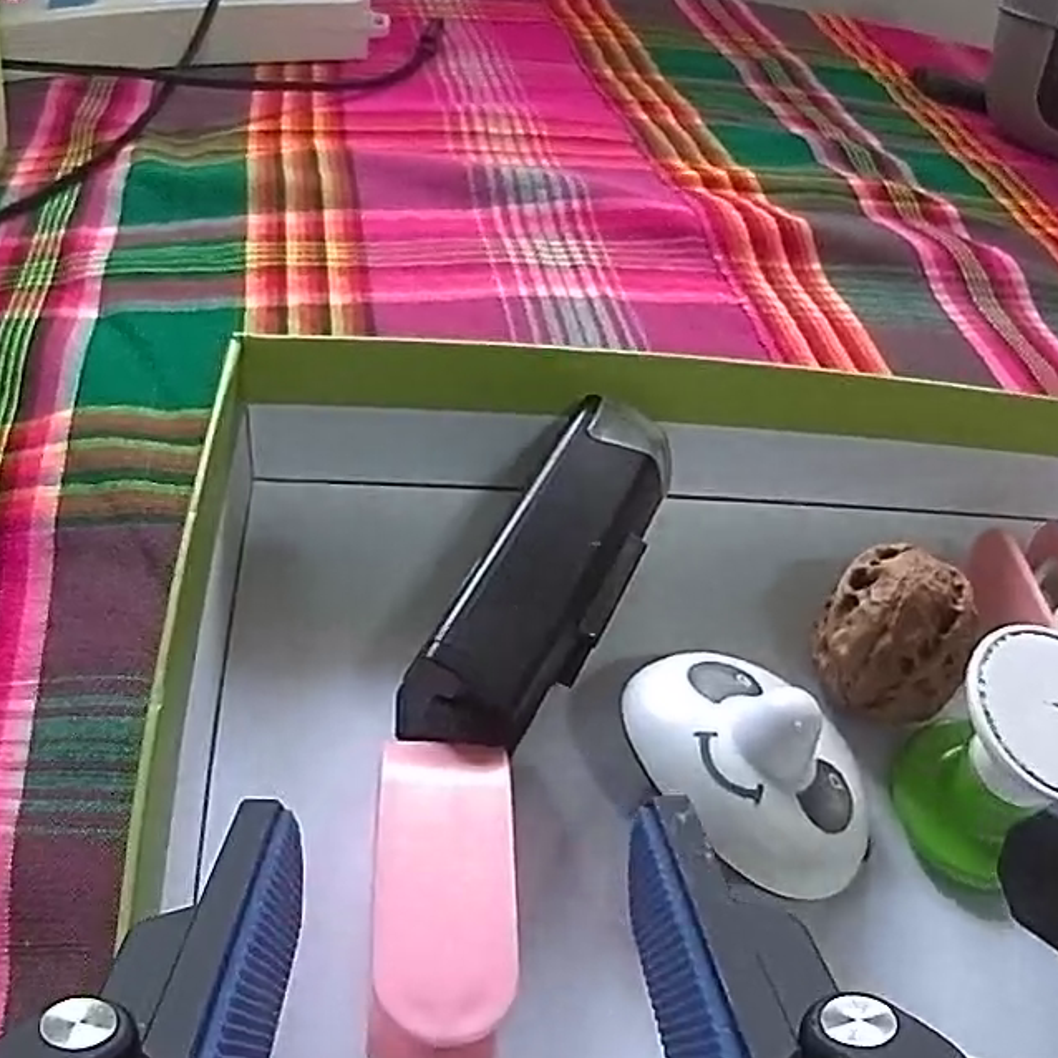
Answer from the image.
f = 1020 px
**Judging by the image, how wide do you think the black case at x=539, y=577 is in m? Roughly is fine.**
0.02 meters

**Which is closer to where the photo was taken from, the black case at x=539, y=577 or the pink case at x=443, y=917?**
the pink case

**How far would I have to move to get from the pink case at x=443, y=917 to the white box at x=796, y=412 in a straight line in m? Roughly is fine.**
0.12 meters

